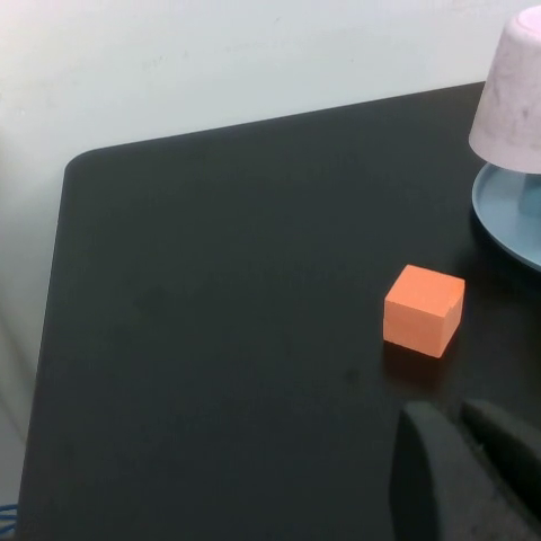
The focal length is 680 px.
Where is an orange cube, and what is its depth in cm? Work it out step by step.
Position in the image: (423, 309)
Opposite edges: (411, 350), (433, 271)
Apparent size = sqrt((433 - 411)^2 + (350 - 271)^2) = 82 px
Physical size ≈ 5.5 cm
Distance from the camera = focal length * physical size / apparent size = 680 * 5.5 / 82 = 45.6 cm
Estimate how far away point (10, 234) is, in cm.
83.6
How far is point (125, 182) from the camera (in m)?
0.681
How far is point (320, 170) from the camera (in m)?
0.642
